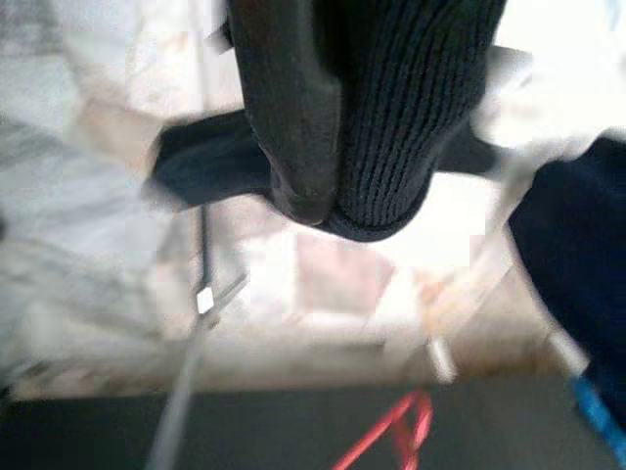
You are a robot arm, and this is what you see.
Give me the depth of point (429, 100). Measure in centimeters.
6.1 cm.

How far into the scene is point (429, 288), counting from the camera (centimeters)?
106.0 cm.

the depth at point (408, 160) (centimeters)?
6.8 cm.

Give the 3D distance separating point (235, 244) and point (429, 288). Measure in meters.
0.536 m.

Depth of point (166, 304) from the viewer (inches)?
40.5 in.

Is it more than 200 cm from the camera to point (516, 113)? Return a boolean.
False

